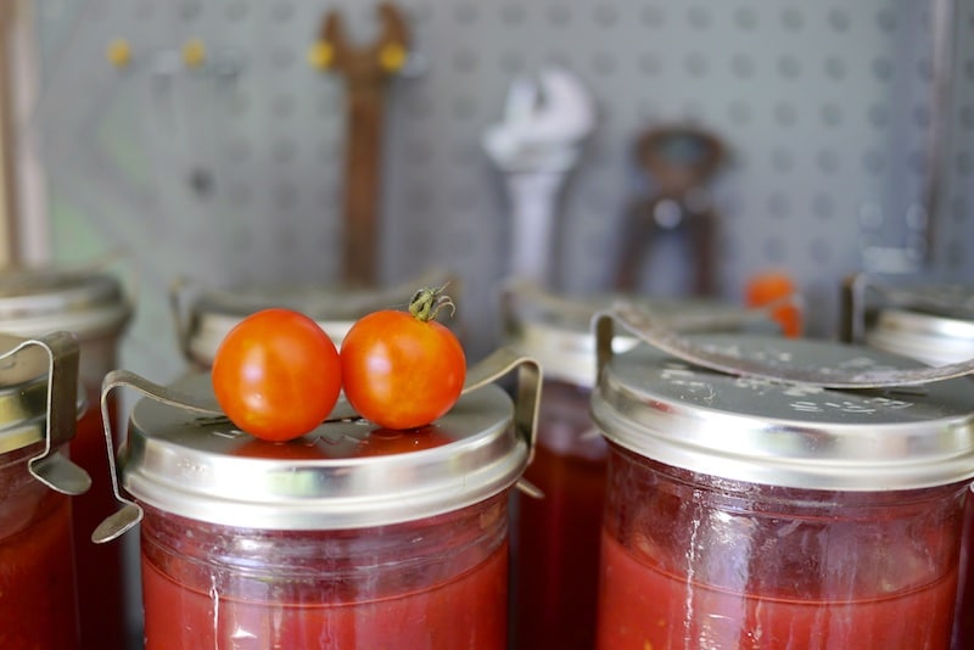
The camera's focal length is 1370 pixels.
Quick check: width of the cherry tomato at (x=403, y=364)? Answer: 29 mm
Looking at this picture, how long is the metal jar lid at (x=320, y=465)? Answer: 89 mm
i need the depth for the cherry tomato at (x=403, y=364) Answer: 308 mm
